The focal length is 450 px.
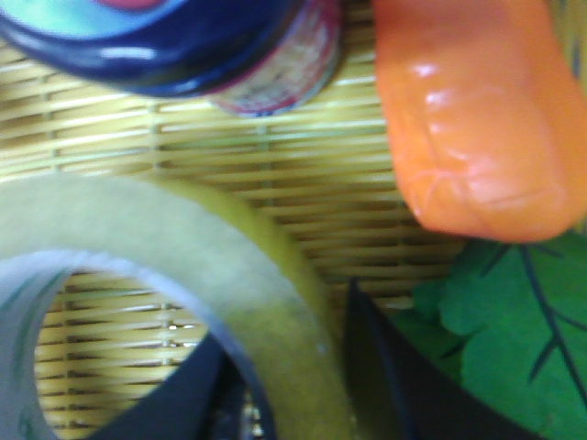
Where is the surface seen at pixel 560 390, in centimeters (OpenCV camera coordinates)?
(5.2, 3.5, 8.7)

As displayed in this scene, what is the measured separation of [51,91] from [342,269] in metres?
0.104

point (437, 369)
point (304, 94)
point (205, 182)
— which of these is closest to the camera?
point (437, 369)

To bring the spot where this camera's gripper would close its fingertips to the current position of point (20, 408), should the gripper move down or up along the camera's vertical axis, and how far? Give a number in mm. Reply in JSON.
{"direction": "down", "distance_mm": 23}

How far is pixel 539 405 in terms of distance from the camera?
0.087 m

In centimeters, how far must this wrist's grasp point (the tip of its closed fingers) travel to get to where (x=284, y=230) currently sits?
2.9

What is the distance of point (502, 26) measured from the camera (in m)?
0.086

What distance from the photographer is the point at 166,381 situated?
7.8cm

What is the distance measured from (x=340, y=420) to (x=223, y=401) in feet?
0.074

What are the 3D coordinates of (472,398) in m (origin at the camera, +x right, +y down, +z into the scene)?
(0.028, 0.029, 0.071)

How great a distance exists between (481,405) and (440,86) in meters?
0.059

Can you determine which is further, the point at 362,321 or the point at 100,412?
the point at 100,412

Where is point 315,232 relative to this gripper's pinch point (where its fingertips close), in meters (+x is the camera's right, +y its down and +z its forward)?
(0.004, -0.025, 0.016)

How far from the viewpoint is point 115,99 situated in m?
0.138

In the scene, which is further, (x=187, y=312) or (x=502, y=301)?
(x=187, y=312)

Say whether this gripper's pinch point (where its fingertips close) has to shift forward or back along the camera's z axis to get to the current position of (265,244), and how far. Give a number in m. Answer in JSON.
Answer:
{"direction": "back", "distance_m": 0.023}

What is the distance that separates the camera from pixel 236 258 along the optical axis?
8.5cm

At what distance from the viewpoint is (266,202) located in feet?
0.438

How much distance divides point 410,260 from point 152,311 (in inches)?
3.16

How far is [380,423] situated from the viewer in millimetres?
87

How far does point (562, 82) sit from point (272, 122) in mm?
73

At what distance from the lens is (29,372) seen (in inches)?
5.10

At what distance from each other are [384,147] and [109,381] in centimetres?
11.2

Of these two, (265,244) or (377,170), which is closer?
(265,244)

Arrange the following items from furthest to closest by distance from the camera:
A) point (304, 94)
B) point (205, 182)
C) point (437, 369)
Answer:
point (205, 182), point (304, 94), point (437, 369)

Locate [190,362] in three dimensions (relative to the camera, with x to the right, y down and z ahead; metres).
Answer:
(-0.019, 0.028, 0.084)

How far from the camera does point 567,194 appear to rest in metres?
0.087
